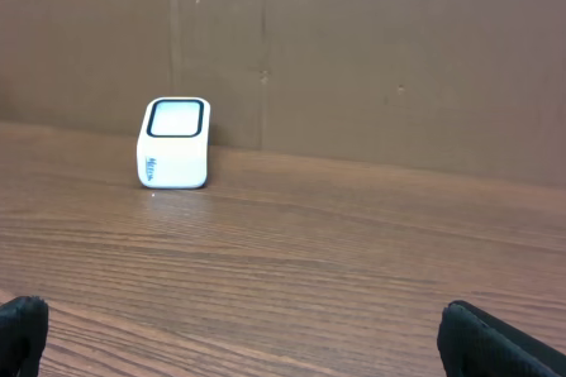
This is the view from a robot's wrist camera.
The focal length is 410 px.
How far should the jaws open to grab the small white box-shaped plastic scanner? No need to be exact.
about 9 cm
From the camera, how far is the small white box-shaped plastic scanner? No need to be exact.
about 52 cm
